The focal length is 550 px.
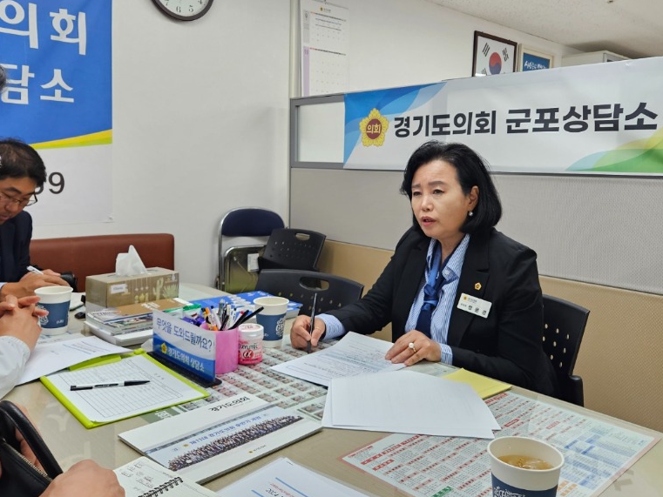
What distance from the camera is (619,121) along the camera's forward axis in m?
2.20

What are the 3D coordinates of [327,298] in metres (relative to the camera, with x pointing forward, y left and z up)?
(2.14, 0.02, -0.19)

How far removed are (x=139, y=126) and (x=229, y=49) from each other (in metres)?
0.80

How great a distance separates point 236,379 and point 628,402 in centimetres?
171

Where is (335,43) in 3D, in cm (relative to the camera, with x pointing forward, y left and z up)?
(396, -3, 150)

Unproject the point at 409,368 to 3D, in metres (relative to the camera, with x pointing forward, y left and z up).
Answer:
(1.40, -0.19, -0.30)

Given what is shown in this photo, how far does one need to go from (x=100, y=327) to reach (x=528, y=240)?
1.84 meters

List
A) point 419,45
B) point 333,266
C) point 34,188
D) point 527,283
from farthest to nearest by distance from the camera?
point 419,45, point 333,266, point 34,188, point 527,283

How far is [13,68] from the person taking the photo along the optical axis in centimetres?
260

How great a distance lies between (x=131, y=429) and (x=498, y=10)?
488 centimetres

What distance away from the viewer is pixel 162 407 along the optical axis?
1.11m

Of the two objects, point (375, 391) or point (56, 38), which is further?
point (56, 38)

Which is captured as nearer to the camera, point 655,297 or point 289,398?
point 289,398

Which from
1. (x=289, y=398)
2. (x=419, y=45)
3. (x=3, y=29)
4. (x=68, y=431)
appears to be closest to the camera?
(x=68, y=431)

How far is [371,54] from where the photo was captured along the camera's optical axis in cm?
425

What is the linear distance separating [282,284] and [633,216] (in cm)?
142

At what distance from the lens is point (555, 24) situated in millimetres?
5241

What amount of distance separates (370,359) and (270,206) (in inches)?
97.3

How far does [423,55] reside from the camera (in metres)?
4.64

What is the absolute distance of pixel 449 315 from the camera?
5.63ft

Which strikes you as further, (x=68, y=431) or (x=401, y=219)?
(x=401, y=219)

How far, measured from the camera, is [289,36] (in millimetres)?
3721

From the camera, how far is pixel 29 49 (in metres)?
2.64
